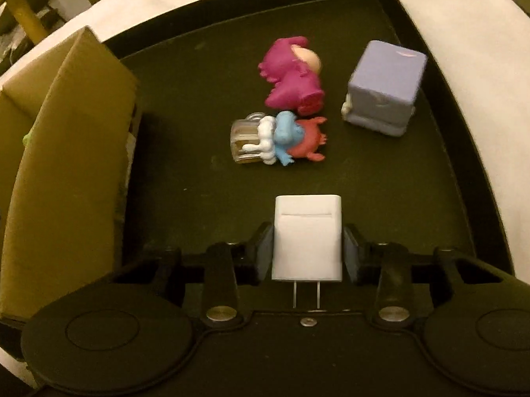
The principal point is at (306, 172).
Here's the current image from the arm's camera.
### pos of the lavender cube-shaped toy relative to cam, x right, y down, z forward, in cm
(3.9, -3.7, 14.7)

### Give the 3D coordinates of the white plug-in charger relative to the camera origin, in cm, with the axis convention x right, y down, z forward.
(0.0, 3.3, 12.4)

